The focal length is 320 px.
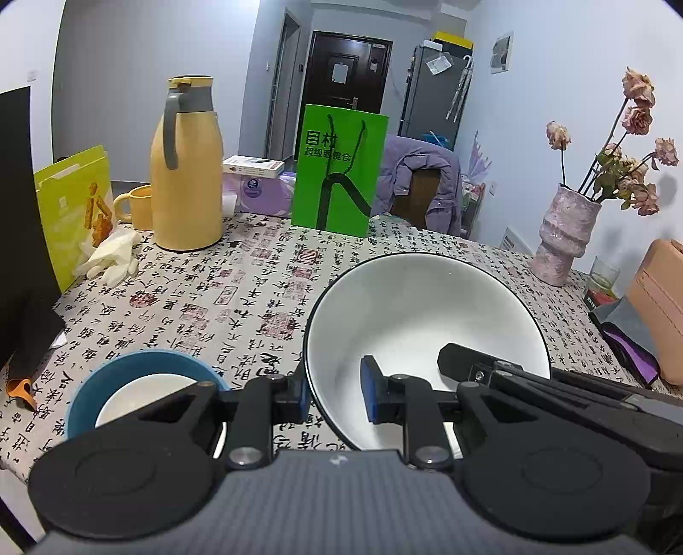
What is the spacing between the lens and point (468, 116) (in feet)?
8.24

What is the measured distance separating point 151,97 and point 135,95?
0.21m

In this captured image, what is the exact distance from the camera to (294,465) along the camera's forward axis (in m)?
0.06

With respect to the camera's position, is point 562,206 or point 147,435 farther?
point 562,206

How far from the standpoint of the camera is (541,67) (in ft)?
4.03

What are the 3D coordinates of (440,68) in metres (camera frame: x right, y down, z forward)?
(0.982, -2.106, 2.485)

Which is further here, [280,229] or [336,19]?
[336,19]

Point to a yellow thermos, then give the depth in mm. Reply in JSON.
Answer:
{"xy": [188, 166], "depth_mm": 466}

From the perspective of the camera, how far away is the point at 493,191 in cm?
189.6

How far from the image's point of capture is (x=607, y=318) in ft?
1.63

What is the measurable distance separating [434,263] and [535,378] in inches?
3.45

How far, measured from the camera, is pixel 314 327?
0.446ft

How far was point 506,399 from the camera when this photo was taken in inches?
3.24

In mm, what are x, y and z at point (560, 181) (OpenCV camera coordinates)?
(1009, -472, 1150)

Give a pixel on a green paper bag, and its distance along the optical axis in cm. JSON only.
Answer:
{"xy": [337, 170], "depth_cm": 64.6}

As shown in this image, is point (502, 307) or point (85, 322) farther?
point (85, 322)

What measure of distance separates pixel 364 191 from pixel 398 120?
14.451 feet

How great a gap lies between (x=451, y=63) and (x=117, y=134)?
11.493 feet

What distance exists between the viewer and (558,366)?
427mm

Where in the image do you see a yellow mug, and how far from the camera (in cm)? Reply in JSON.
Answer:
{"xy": [137, 206], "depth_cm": 56.9}

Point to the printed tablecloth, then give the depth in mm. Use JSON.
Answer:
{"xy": [239, 294], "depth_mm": 467}
